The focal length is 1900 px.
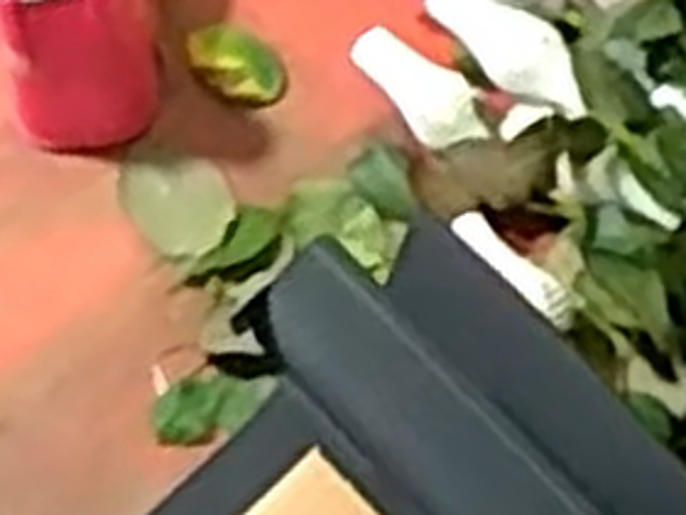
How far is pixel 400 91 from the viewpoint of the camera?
806 millimetres

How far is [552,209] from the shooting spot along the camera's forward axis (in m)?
0.778

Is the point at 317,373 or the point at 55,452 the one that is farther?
the point at 55,452

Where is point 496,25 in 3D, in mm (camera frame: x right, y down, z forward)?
(62, -94, 767)

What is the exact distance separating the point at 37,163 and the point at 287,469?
196mm

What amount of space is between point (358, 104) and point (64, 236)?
14.0 cm

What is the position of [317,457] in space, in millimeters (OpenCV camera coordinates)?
(-10, 73, 698)

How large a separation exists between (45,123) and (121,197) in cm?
4.6

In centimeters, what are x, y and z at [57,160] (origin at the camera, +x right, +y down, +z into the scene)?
(-12.3, -4.2, 80.9)

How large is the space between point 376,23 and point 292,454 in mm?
220

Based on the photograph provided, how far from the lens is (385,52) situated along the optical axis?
2.695 ft

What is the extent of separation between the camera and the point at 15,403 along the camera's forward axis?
30.47 inches

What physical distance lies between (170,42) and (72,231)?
9.6 cm

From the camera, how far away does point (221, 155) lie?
2.719 feet

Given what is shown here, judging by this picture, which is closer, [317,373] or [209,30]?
[317,373]

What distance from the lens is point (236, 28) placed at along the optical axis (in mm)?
822

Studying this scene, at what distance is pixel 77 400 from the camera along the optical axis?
77.5 cm

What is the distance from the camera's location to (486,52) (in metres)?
0.767

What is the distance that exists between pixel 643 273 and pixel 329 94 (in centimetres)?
18.0

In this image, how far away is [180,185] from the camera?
80.7 cm
